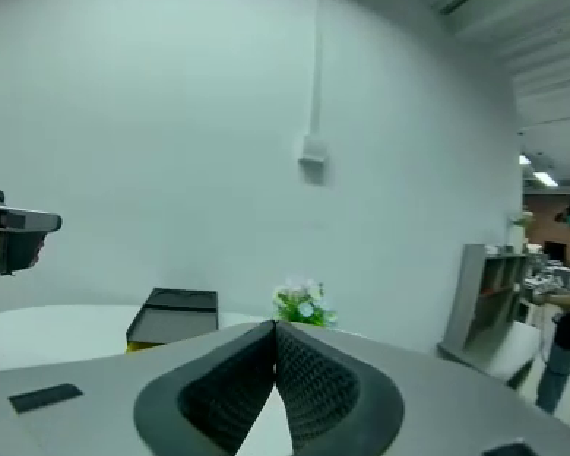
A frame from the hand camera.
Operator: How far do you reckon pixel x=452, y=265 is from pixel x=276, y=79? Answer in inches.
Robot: approximately 49.2 in
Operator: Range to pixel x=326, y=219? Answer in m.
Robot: approximately 0.800 m
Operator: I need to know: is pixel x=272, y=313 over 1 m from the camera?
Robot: no
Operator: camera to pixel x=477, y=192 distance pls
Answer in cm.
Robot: approximately 106.8 cm
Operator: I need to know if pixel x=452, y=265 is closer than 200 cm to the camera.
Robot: yes
